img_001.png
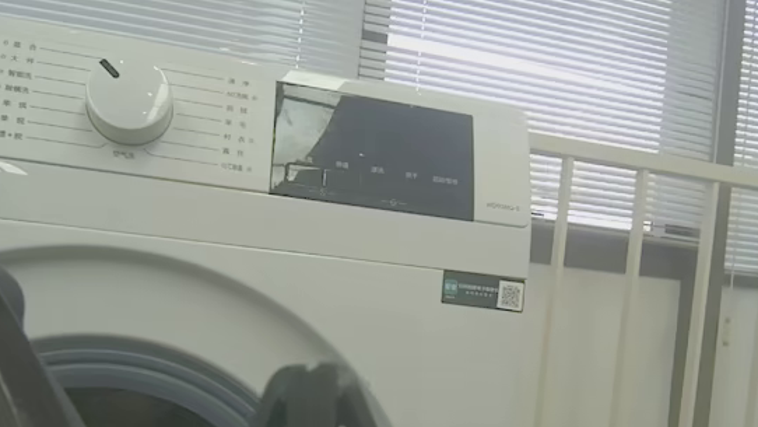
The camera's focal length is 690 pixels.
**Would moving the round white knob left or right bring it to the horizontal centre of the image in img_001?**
right

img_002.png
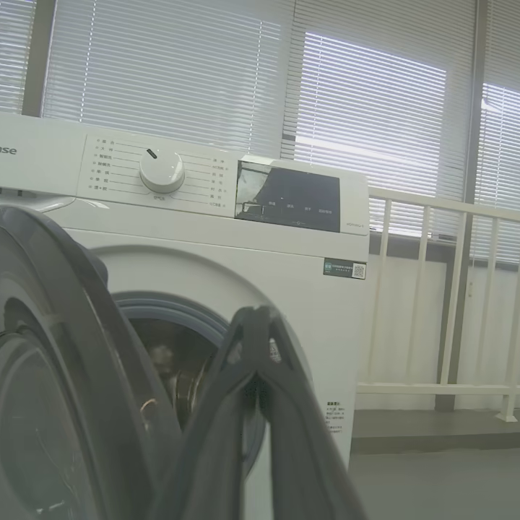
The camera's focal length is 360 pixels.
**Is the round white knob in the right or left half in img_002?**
left

